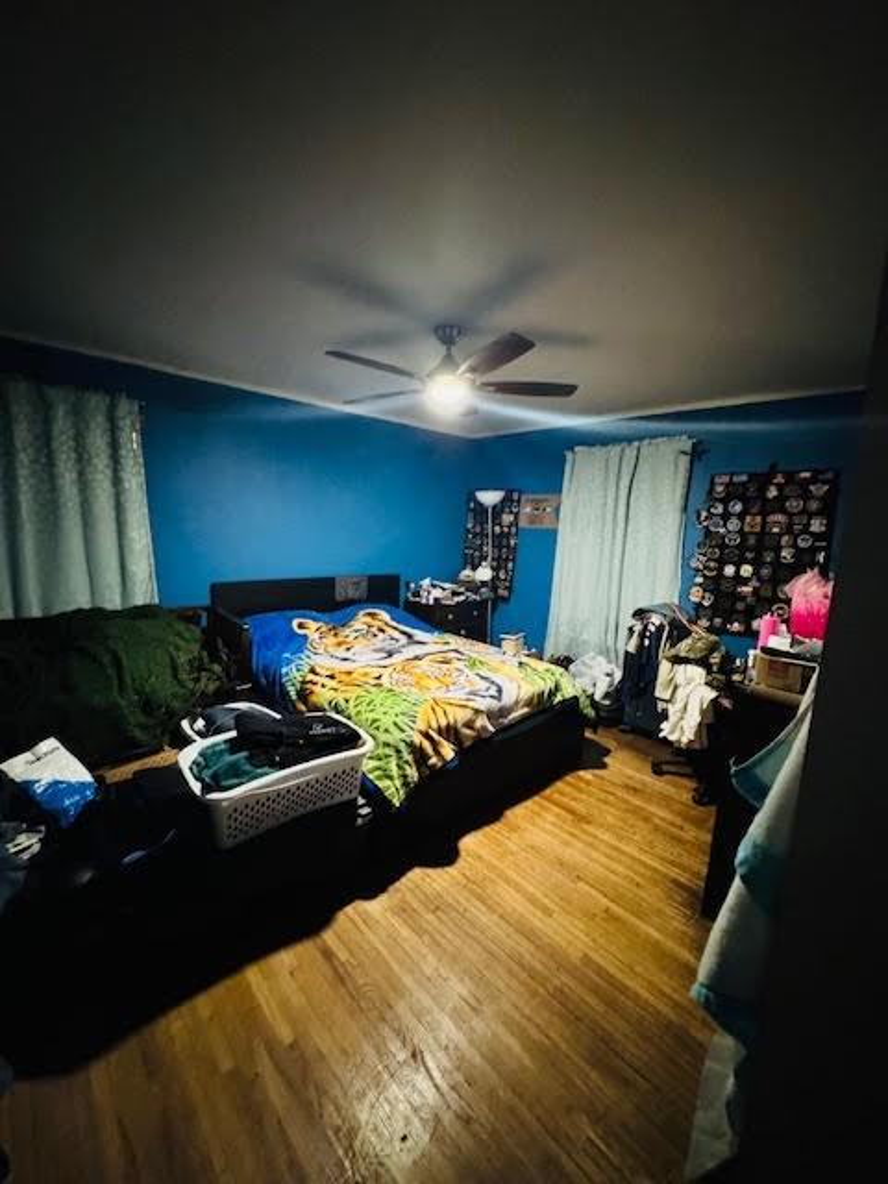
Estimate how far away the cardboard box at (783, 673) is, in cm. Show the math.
Opposite edges: (751, 666), (811, 679)
True size ≈ 24.2 cm
Size in pixels = √((811 − 751)² + (679 − 666)²) = 61 px
Focal length ≈ 460 px
Distance from the camera = focal length × true size ÷ size in pixels = 460 × 24.2 ÷ 61 = 182.5 cm
